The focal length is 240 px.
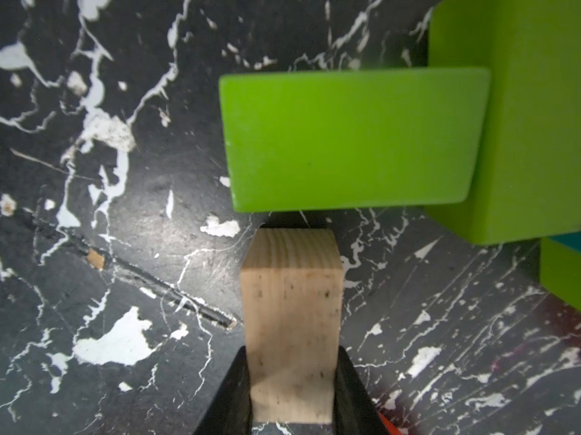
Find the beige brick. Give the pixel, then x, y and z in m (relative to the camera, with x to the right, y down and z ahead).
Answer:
(292,301), at (0.001, 0.022, 0.070)

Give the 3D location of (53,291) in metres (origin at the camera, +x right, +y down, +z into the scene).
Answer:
(-0.099, 0.029, 0.104)

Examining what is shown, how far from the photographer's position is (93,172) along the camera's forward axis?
89 mm

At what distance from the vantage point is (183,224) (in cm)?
9.6

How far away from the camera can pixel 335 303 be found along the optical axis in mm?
70

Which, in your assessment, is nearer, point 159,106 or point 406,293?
point 159,106

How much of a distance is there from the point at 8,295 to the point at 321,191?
13.7cm

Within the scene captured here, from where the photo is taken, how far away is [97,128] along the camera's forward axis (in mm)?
84

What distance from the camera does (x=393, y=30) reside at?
0.251 ft

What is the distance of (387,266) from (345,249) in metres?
0.020

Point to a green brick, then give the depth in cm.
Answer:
(349, 139), 5.8 cm

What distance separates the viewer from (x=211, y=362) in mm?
117

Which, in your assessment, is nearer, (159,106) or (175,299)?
(159,106)

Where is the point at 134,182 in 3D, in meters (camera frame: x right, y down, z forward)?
(-0.056, -0.012, 0.090)

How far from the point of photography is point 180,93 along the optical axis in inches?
3.21

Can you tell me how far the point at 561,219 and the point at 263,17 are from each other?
0.100 meters

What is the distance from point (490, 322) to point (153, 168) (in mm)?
159

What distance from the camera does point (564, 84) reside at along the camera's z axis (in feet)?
0.176

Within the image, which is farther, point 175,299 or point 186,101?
point 175,299
